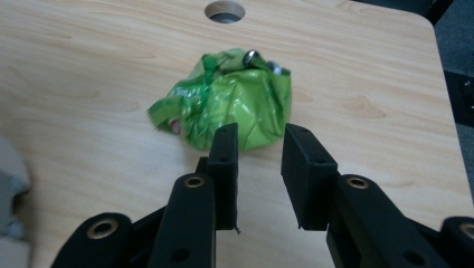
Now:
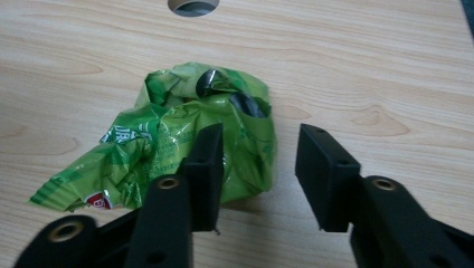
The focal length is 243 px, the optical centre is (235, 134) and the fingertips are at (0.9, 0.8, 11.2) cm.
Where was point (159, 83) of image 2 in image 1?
[212, 59]
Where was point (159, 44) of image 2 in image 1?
[198, 41]
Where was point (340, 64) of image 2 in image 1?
[337, 66]
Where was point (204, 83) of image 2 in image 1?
[246, 58]
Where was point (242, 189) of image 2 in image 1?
[262, 138]
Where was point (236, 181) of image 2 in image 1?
[260, 131]
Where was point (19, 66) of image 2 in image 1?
[91, 49]
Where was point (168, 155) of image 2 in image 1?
[214, 108]
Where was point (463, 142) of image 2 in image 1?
[424, 126]
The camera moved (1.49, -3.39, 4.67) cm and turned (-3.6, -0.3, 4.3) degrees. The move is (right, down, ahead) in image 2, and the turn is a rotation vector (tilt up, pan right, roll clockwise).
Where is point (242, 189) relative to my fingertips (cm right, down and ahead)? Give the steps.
Match in image 1: (262, 138)
Lens distortion: small
Without the rotation = (262, 138) rotated by (3.6, 0.3, -4.3) degrees = (263, 121)
Disparity in y = 121 - 189 = -68 px
Pixels from centre = 121 - 134 = -13 px
Depth = (focal length * move down - pixels from centre * move ahead) / disparity = (243 * (-3.39) - (-13) * 4.67) / (-68) = (-823.77 - (-60.71)) / (-68) = -763.06 / (-68) = 11.2 cm
Right of the camera = (x - centre x) * depth / focal length = (242 - 235) * 11.2 / 243 = 0.3 cm
Down from the camera = (y - centre y) * depth / focal length = (189 - 134) * 11.2 / 243 = 2.5 cm
From the fingertips = (right, down, depth) - fingertips = (0.3, 2.5, 11.2) - (0.9, 0.8, 11.2) = (-0.6, 1.7, 0.0) cm
Would closing now pinch that exact spot? maybe
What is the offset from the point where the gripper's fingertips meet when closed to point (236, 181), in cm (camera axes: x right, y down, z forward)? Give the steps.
Match in image 1: (260, 131)
Lens distortion: small
Without the rotation = (260, 131) rotated by (3.6, 0.3, -4.3) degrees = (260, 114)
Disparity in y = 114 - 181 = -67 px
Pixels from centre = 114 - 134 = -20 px
Depth = (focal length * move down - pixels from centre * move ahead) / disparity = (243 * (-3.39) - (-20) * 4.67) / (-67) = (-823.77 - (-93.4)) / (-67) = -730.37 / (-67) = 10.9 cm
Right of the camera = (x - centre x) * depth / focal length = (236 - 235) * 10.9 / 243 = 0.0 cm
Down from the camera = (y - centre y) * depth / focal length = (181 - 134) * 10.9 / 243 = 2.1 cm
From the fingertips = (right, down, depth) - fingertips = (0.0, 2.1, 10.9) - (0.9, 0.8, 11.2) = (-0.9, 1.3, -0.3) cm
Would closing now pinch that exact spot? maybe
